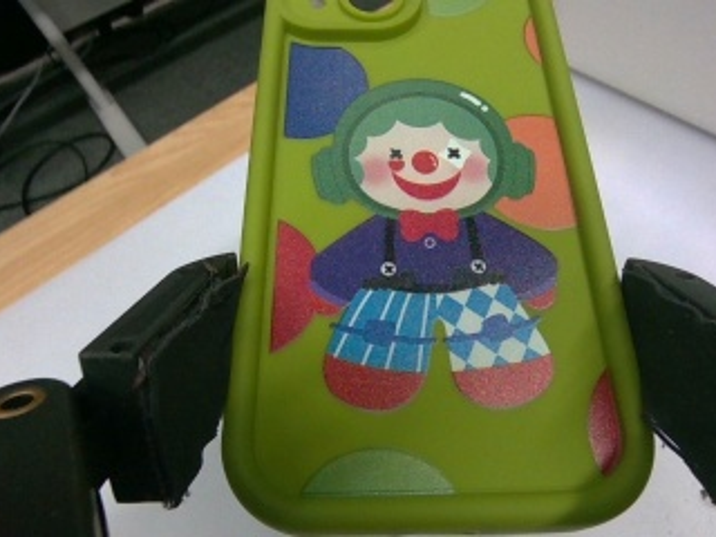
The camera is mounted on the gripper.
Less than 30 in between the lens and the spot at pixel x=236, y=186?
yes
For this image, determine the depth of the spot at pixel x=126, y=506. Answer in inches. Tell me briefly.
Estimated at 8.4 in.
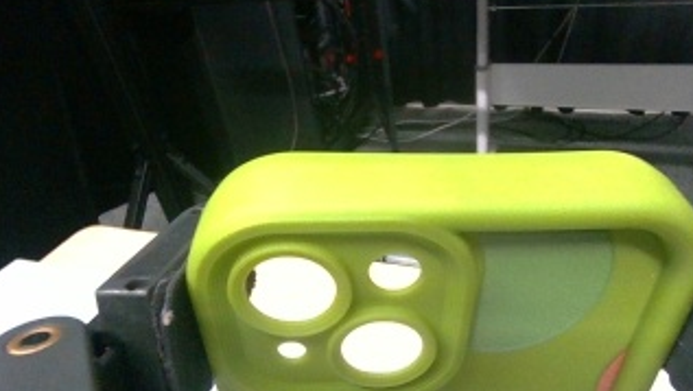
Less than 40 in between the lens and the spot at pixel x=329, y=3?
no
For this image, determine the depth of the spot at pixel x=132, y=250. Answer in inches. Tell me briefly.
Estimated at 23.8 in.
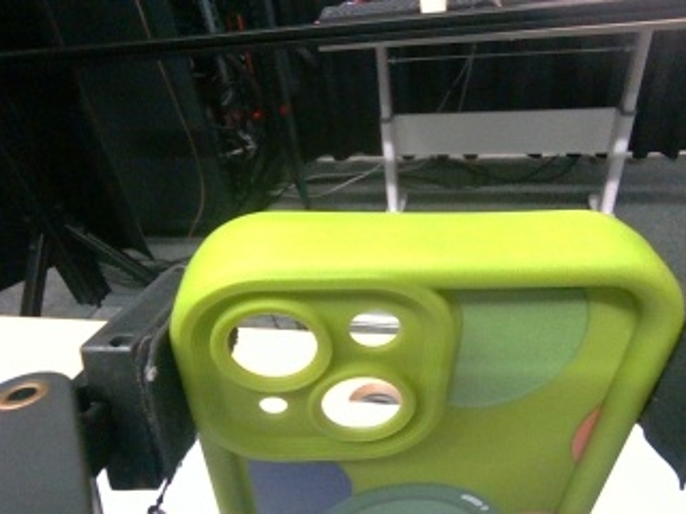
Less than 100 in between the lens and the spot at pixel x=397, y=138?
yes
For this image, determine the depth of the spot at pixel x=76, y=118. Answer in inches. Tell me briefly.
Estimated at 50.4 in.
